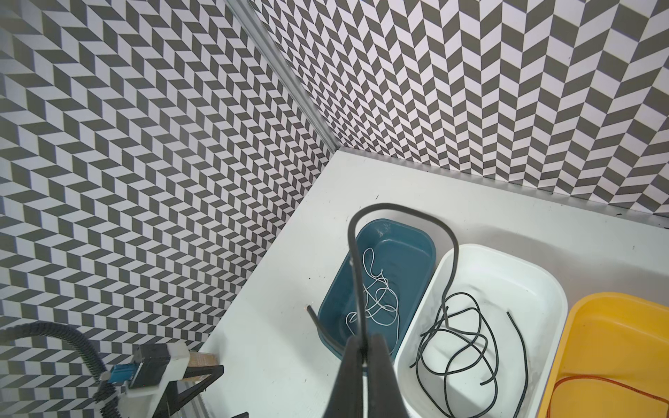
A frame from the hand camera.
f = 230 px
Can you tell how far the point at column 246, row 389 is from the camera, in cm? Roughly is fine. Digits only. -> 51
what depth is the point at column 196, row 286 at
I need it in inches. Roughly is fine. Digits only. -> 24
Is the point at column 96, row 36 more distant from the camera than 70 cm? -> No
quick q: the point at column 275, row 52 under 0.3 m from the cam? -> No
